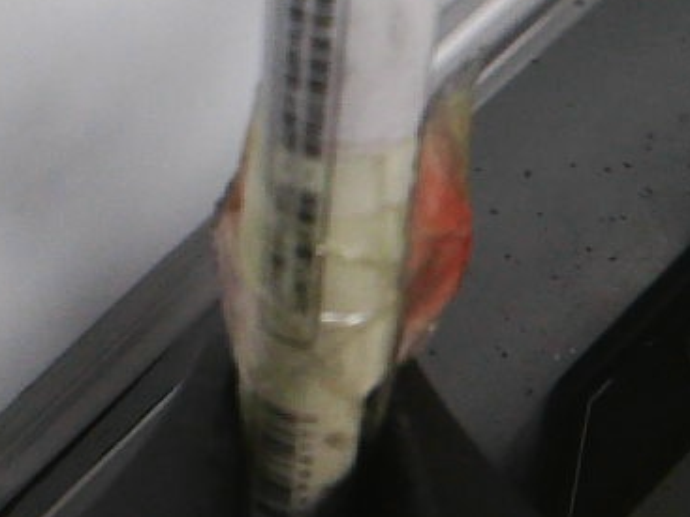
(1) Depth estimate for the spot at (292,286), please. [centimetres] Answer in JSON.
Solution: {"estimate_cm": 8.2}
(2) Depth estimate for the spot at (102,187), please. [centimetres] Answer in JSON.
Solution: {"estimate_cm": 19.8}
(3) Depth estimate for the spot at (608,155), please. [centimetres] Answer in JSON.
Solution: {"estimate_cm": 104.1}
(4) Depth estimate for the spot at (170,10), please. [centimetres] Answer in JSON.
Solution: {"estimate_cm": 18.0}
